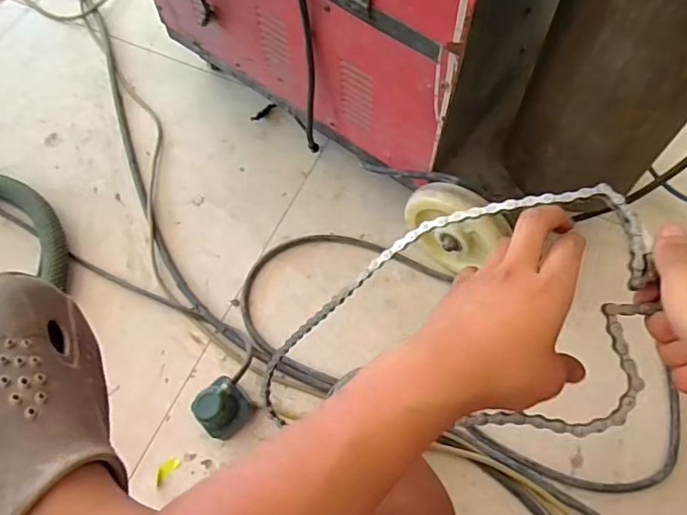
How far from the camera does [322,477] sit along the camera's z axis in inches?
8.96

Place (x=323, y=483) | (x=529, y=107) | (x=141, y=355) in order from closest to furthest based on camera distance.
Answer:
1. (x=323, y=483)
2. (x=529, y=107)
3. (x=141, y=355)

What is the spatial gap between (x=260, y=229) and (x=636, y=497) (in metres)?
0.76

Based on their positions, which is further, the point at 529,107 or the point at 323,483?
the point at 529,107

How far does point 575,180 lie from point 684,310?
0.50m

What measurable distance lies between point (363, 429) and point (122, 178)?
0.95m

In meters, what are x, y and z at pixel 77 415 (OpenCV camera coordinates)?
(-0.147, 0.088, 0.295)

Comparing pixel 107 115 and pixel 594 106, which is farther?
pixel 107 115

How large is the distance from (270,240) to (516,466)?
569 millimetres

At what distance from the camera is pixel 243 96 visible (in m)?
1.12

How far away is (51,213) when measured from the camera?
98.9 cm

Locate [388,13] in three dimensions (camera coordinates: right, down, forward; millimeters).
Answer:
(54, -294, 634)

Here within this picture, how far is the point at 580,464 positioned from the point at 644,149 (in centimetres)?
47.7

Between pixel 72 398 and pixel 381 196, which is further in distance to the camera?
pixel 381 196

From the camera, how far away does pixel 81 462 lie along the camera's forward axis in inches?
10.74

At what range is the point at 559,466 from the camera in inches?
31.43

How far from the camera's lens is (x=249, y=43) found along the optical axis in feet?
3.01

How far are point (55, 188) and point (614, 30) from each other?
978mm

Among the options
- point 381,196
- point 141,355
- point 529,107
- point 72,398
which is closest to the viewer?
point 72,398

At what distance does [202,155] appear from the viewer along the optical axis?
107.2cm

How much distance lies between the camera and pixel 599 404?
836 mm

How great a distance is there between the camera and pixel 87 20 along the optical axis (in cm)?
126.3

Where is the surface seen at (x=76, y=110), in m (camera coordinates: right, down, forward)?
(-0.574, -0.316, 1.147)
